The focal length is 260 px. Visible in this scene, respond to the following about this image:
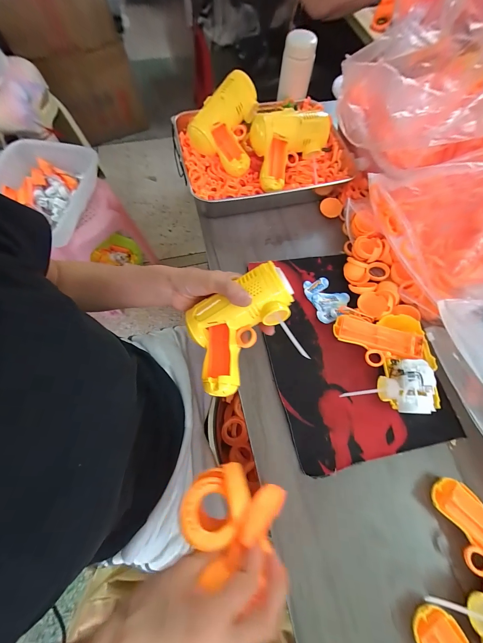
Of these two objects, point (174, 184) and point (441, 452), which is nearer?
point (441, 452)

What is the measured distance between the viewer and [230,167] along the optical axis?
1.430 feet

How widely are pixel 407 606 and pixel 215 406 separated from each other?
352 mm

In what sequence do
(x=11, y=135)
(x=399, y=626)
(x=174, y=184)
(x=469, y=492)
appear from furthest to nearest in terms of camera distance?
(x=174, y=184)
(x=11, y=135)
(x=469, y=492)
(x=399, y=626)

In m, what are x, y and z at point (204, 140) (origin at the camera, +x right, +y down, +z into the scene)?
(-0.062, -0.302, 0.427)

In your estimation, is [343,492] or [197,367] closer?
[343,492]

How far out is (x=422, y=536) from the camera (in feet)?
0.998

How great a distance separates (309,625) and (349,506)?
0.118m

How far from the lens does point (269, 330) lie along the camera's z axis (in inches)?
12.70

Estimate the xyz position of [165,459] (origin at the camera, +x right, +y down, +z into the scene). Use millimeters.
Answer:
(-114, 209, 389)

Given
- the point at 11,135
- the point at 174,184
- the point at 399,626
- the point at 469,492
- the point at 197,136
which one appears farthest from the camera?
the point at 174,184

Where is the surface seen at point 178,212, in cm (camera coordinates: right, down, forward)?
(-33.0, -56.6, 133.9)

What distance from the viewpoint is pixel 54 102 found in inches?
42.49

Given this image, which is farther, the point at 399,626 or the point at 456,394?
the point at 456,394

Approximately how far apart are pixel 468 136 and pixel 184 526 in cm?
49.8

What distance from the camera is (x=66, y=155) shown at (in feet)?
2.814

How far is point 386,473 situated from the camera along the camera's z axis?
325 mm

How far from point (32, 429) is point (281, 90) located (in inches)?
31.54

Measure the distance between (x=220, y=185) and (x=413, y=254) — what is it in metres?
0.338

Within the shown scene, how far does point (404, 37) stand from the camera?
35.0 cm

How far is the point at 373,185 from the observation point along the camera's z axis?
42.2 cm

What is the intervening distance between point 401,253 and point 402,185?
10.6 centimetres

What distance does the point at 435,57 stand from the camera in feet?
1.529
